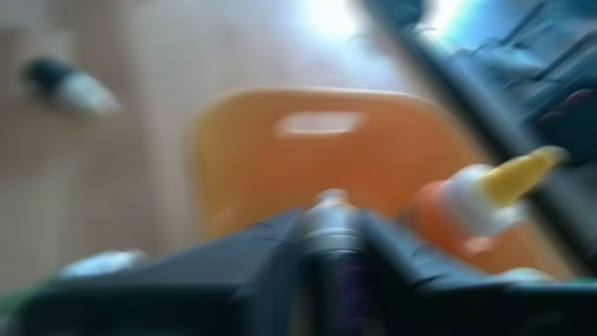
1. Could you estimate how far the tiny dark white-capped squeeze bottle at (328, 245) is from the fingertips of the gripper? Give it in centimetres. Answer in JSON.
{"estimate_cm": 2.2}
